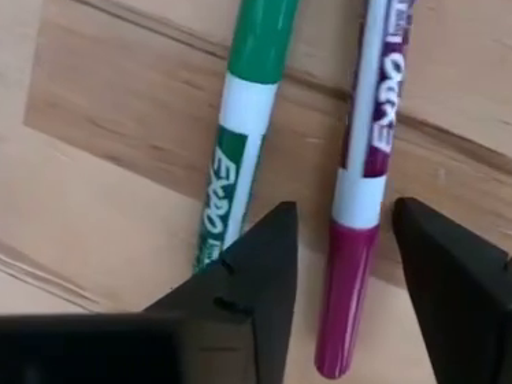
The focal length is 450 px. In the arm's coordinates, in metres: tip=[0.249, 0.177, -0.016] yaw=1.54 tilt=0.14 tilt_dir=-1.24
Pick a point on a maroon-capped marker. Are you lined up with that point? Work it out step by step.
Maroon-capped marker: pixel (366, 129)
Going straight down, the gripper lands at: (354, 217)
Error right in the picture ≈ 0.002 m
Error up in the picture ≈ 0.026 m
Picture right, in the arm's axes = (cos(yaw), sin(yaw)) = (cos(1.54), sin(1.54)) = (0.031, 1.000)
Picture up, in the arm's axes = (-sin(yaw), cos(yaw)) = (-1.000, 0.031)
Move = error right · picture right + error up · picture up = 0.002 · (0.031, 1.000) + 0.026 · (-1.000, 0.031) = (-0.026, 0.003) m
Goal = tip + move = (0.249, 0.177) + (-0.026, 0.003) = (0.223, 0.180) m
Length of the move = √((-0.026)² + 0.003²) = 0.026 m
Lined up (within 0.02 m)? 0.026 ≥ 0.02, so no
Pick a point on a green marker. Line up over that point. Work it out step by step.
Green marker: pixel (252, 73)
Going straight down, the gripper lands at: (354, 217)
Error right in the picture ≈ -0.022 m
Error up in the picture ≈ 0.037 m
Picture right, in the arm's axes = (cos(yaw), sin(yaw)) = (cos(1.54), sin(1.54)) = (0.031, 1.000)
Picture up, in the arm's axes = (-sin(yaw), cos(yaw)) = (-1.000, 0.031)
Move = error right · picture right + error up · picture up = -0.022 · (0.031, 1.000) + 0.037 · (-1.000, 0.031) = (-0.038, -0.021) m
Goal = tip + move = (0.249, 0.177) + (-0.038, -0.021) = (0.211, 0.156) m
Length of the move = √((-0.038)² + (-0.021)²) = 0.043 m
Lined up to begin with (within 0.02 m)? 0.043 ≥ 0.02, so no
